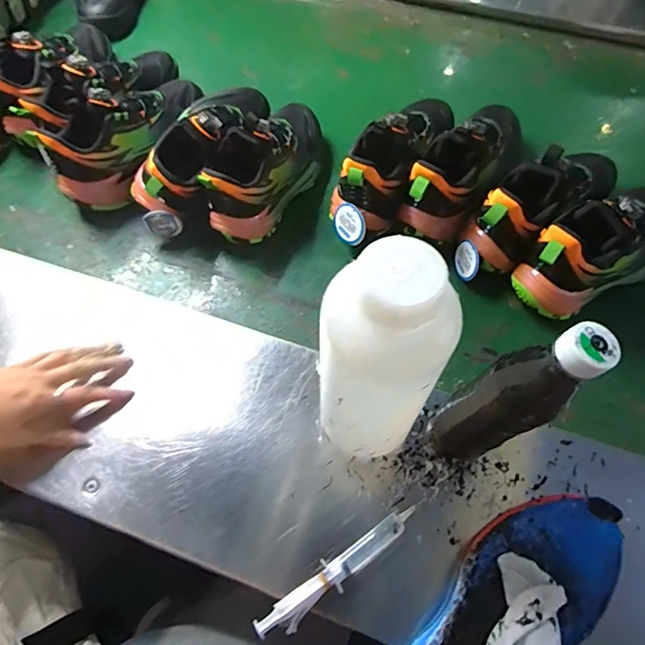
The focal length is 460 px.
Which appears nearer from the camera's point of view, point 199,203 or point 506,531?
point 506,531

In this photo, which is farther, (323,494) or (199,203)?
(199,203)

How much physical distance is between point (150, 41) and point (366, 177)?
0.588 metres

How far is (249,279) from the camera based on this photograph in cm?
60.1

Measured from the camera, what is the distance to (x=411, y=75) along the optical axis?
0.822 metres

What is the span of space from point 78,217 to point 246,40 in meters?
0.480

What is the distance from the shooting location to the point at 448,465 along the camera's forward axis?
459mm

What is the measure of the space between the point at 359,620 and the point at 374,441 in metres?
0.149

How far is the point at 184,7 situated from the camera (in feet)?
2.958

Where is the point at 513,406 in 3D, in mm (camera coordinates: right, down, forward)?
(143, 63, 346)

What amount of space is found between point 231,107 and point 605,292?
55.6 cm

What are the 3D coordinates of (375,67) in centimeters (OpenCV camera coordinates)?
(9.6, -45.9, 83.5)

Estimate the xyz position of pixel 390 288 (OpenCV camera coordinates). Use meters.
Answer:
(0.039, -0.020, 0.265)

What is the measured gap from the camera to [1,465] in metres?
0.475

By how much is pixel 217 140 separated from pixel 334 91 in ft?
1.077

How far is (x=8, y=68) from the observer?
0.637m

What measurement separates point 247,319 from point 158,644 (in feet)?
1.209

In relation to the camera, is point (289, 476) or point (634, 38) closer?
point (289, 476)

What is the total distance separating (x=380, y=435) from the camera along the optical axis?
0.395m

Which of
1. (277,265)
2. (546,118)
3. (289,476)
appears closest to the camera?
(289,476)

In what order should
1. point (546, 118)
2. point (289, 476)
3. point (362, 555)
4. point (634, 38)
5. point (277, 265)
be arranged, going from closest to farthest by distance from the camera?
point (362, 555)
point (289, 476)
point (277, 265)
point (546, 118)
point (634, 38)

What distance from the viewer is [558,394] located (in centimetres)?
31.8

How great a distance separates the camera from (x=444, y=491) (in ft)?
1.464
